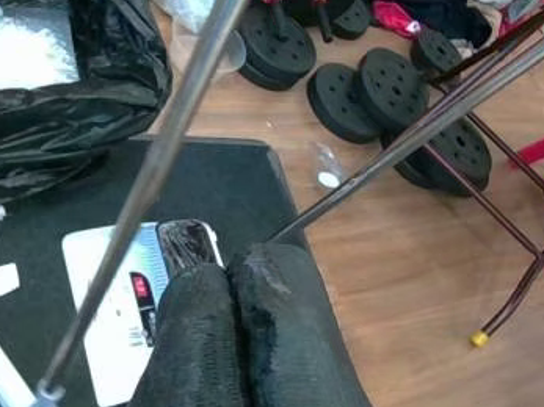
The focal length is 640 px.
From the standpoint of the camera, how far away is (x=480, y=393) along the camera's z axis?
1202 mm

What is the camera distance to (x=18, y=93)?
2.383ft

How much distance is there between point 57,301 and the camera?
807 mm

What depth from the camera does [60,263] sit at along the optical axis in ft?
2.730

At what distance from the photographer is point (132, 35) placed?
2.787 feet

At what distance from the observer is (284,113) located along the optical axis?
1.254m

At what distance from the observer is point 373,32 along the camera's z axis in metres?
1.576

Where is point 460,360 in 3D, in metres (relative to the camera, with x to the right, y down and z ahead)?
(0.343, 0.286, 1.213)

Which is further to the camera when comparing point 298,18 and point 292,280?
point 298,18

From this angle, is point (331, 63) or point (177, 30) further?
point (331, 63)

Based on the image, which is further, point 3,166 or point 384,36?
point 384,36

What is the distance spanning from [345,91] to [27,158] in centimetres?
75.7

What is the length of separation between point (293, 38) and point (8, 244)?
2.377 ft

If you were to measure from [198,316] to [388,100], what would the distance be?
1.322 m

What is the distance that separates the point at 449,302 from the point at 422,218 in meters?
0.180

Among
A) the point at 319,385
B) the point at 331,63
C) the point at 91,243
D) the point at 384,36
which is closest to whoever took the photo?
the point at 319,385

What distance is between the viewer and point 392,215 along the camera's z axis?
129.4 cm

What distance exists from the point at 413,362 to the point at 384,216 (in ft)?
0.937

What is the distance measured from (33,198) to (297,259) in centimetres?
83.4

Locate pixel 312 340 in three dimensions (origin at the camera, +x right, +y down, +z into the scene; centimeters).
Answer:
(0.5, 1.5, 7.4)

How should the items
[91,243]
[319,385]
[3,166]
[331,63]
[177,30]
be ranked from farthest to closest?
[331,63] > [177,30] > [91,243] > [3,166] > [319,385]

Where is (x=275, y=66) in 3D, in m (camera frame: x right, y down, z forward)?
(0.009, -0.266, 1.212)

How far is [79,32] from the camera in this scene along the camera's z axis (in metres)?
0.877
